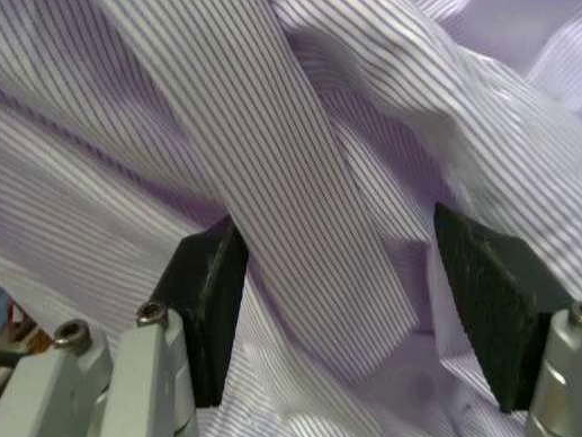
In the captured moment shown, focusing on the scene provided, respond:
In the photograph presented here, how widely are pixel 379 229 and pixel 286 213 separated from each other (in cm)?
3.7

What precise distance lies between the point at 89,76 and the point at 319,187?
3.25 inches

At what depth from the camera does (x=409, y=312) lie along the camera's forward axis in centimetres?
15.0

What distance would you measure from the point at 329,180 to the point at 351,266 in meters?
0.027

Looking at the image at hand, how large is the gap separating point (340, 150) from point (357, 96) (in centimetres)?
1.5

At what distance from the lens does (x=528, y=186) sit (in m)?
0.123

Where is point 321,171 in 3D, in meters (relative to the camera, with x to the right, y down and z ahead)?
(0.011, -0.012, 0.130)

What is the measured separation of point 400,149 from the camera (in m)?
0.133

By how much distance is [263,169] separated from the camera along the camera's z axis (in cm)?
12.7

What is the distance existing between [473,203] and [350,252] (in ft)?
0.154

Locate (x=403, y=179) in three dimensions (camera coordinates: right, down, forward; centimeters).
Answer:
(4.3, -1.1, 13.8)

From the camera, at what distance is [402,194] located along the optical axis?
137 millimetres

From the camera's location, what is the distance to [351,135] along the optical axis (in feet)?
0.438

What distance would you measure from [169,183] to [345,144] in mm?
67

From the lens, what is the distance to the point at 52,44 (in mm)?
124

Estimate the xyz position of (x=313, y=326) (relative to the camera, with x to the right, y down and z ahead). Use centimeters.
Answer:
(0.9, 3.2, 14.5)

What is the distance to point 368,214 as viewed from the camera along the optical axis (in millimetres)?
136

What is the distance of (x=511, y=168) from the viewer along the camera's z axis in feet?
0.400
